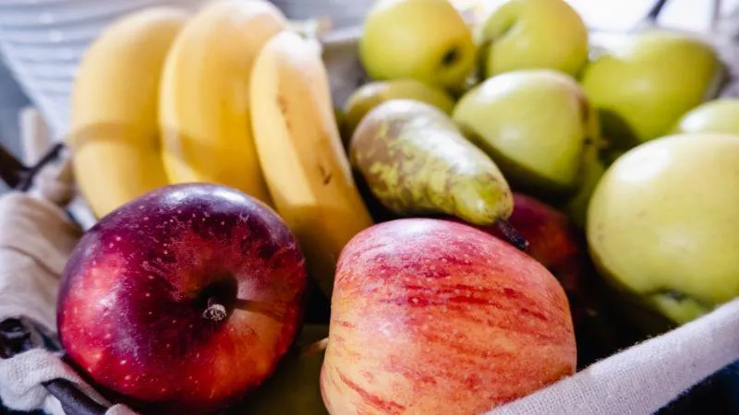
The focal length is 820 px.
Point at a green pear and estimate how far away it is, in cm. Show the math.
Position in the image: (427, 164)
Edge pixels: (358, 125), (510, 212)
Span in pixels = √((510 − 358)² + (212 − 125)²) = 175 px
Actual span ≈ 7.5 cm
Distance = focal length × actual span / span in pixels = 820 × 7.5 / 175 = 35.1 cm
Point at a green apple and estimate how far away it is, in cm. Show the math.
Position in the image: (532, 128)
Edge pixels: (471, 89), (584, 160)
Span in pixels = √((584 − 471)² + (160 − 89)²) = 133 px
Actual span ≈ 6.1 cm
Distance = focal length × actual span / span in pixels = 820 × 6.1 / 133 = 37.6 cm
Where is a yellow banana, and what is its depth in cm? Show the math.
Position in the image: (305, 153)
Edge pixels: (277, 35), (331, 291)
Span in pixels = √((331 − 277)² + (291 − 35)²) = 262 px
Actual span ≈ 12.0 cm
Distance = focal length × actual span / span in pixels = 820 × 12.0 / 262 = 37.6 cm
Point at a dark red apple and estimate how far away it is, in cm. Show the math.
Position in the image: (550, 239)
Edge pixels: (514, 194), (582, 278)
Span in pixels = √((582 − 514)² + (278 − 194)²) = 108 px
Actual span ≈ 4.7 cm
Distance = focal length × actual span / span in pixels = 820 × 4.7 / 108 = 35.7 cm
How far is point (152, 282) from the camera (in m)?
0.28
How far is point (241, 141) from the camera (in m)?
0.39
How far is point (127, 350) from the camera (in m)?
0.28
